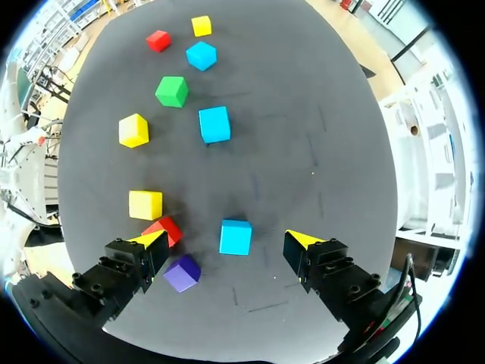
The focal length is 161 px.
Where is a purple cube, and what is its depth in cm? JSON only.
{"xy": [182, 273], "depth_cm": 14.4}
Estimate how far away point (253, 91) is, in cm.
19.2
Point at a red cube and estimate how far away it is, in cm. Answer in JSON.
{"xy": [171, 229], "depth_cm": 16.2}
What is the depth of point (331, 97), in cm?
19.4
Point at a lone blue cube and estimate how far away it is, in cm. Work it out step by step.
Pixel: (236, 237)
Edges: (220, 236), (251, 239)
Size in pixels = sqrt((251 - 220)**2 + (239 - 236)**2) = 31 px
Physical size ~ 3.0 cm
Depth = focal length * physical size / size in pixels = 161 * 3.0 / 31 = 15.6 cm
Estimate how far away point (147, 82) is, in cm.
19.2
